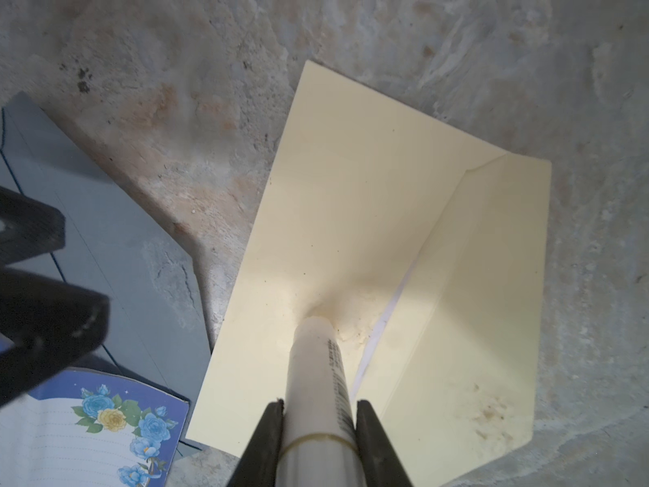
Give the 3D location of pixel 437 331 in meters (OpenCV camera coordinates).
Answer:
(0.065, 0.049, 0.158)

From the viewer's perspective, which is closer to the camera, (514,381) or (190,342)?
(514,381)

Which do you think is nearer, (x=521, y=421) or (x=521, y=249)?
(x=521, y=421)

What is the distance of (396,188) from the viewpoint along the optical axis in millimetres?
148

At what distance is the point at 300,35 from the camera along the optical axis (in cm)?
14.0

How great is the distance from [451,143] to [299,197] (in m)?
0.08

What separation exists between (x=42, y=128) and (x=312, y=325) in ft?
0.59

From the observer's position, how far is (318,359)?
11.4 cm

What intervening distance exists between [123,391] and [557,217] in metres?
0.27

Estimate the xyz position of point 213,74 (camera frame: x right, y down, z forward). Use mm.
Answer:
(-57, -80, 143)

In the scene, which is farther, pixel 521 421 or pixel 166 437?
pixel 166 437

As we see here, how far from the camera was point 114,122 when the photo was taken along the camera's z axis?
14.7cm

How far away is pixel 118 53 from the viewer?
0.14 m

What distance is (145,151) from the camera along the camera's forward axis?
14.9cm

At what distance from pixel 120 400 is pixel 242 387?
0.268 feet

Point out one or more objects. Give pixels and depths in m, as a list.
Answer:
- glue stick [316,370]: 0.106 m

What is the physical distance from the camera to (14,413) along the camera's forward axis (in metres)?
0.16

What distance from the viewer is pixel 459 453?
0.14m
